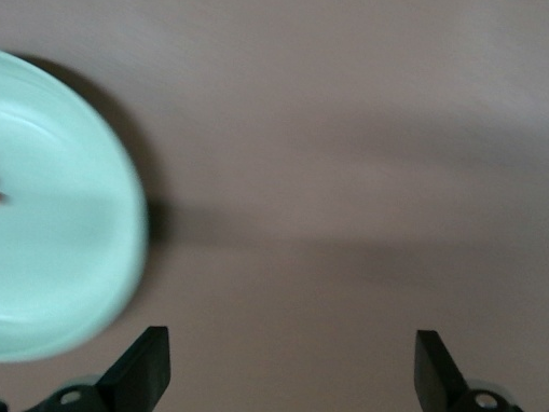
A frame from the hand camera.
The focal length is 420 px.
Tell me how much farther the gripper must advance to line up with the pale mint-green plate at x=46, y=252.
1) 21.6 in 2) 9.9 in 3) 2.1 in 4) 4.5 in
4)
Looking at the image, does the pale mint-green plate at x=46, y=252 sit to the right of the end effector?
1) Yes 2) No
2)
